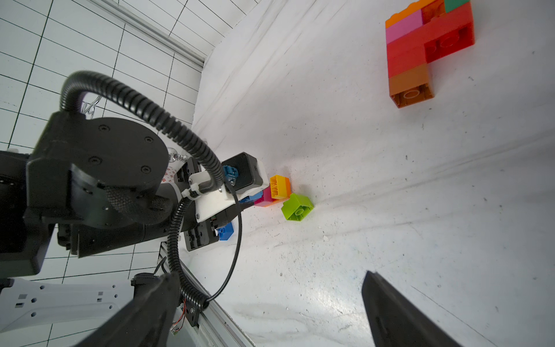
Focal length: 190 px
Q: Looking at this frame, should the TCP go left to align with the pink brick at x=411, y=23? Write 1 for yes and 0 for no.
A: 0
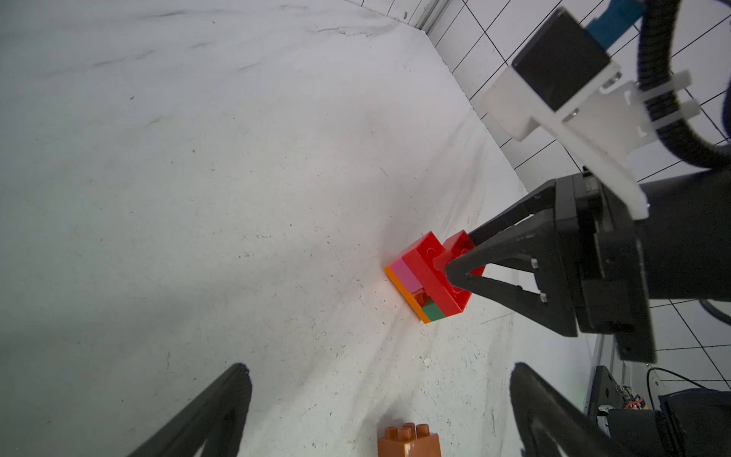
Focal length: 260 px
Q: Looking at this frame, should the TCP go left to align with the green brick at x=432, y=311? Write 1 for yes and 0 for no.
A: 0
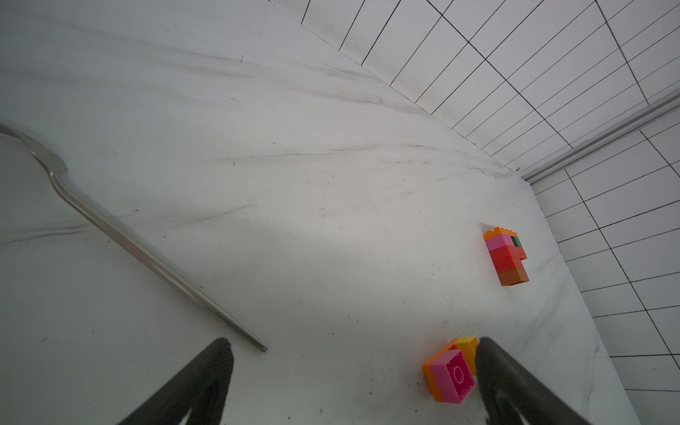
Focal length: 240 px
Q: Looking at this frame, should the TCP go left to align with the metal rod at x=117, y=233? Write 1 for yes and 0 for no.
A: 1
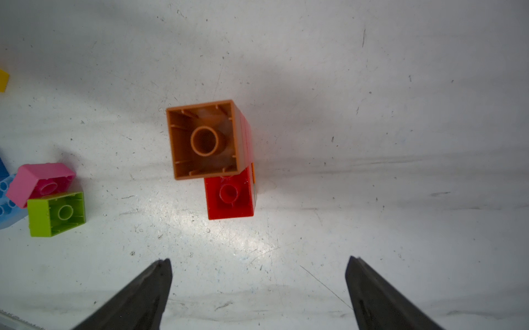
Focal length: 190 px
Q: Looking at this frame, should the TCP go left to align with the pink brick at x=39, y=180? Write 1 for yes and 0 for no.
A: 1
